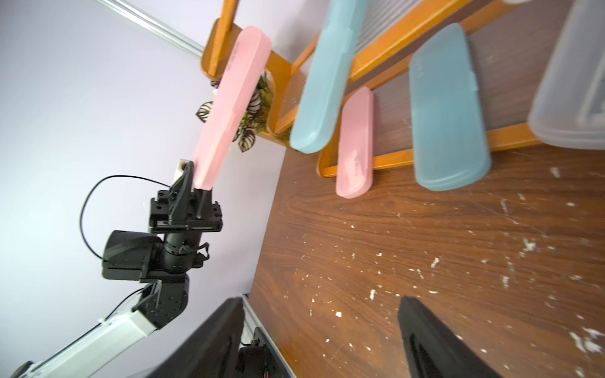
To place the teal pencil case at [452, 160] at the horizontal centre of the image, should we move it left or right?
left
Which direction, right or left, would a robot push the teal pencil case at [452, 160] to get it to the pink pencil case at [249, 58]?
left
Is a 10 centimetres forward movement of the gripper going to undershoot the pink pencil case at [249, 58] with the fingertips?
yes
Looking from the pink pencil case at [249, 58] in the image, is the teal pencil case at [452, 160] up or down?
down
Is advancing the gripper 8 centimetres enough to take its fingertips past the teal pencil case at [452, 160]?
no
